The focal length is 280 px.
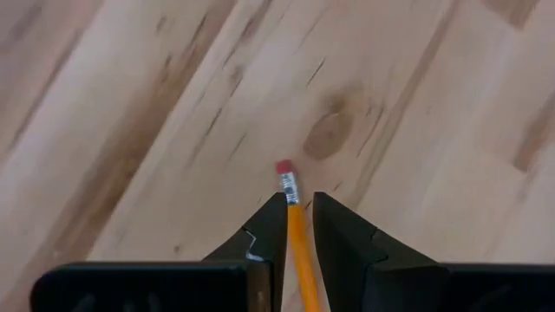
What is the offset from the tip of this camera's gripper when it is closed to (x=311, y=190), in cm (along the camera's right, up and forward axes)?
(0.5, 0.4, 2.3)

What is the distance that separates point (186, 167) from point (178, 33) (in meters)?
0.058

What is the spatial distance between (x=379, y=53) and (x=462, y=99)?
52mm

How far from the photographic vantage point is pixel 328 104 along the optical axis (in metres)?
0.132

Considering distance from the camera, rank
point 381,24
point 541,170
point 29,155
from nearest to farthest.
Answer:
point 29,155 < point 381,24 < point 541,170

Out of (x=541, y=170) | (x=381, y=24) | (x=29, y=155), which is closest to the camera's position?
(x=29, y=155)

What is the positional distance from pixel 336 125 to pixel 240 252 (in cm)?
8.8

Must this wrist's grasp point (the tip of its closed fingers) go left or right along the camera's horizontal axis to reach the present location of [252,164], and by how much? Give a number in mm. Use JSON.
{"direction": "left", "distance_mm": 22}

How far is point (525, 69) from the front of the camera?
151 mm

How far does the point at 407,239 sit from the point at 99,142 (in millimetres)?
151

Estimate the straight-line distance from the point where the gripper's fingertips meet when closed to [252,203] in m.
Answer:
0.029

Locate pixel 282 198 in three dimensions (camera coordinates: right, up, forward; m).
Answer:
(0.001, -0.014, 0.097)

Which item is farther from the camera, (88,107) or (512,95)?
(512,95)

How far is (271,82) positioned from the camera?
12.7 centimetres

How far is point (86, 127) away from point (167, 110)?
0.033 meters

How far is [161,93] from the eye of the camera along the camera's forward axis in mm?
119

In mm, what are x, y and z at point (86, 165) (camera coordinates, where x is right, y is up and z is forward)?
(-80, -3, 115)

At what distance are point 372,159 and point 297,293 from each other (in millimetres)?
75

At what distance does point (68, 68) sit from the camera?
11.2 centimetres

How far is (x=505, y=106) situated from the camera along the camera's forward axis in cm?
14.9

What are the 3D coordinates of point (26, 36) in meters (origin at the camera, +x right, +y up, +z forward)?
(-0.099, 0.048, 0.109)

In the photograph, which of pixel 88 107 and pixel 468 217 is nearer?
pixel 88 107

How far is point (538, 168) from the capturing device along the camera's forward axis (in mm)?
155

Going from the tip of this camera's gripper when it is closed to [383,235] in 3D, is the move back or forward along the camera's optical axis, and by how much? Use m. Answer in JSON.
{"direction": "back", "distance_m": 0.040}

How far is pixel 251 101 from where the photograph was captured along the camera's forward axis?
126 millimetres

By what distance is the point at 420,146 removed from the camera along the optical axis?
0.142 meters

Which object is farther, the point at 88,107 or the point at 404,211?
the point at 404,211
